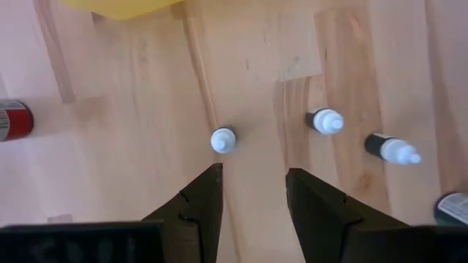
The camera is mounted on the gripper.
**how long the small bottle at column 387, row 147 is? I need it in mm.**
~45 mm.

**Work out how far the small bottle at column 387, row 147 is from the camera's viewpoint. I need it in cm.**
~17.1 cm.

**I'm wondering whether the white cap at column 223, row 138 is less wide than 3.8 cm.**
Yes.

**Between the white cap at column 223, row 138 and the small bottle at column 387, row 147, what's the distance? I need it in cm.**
~12.0 cm.

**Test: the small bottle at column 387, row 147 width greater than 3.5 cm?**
No.

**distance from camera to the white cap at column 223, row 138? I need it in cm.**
~16.2 cm.

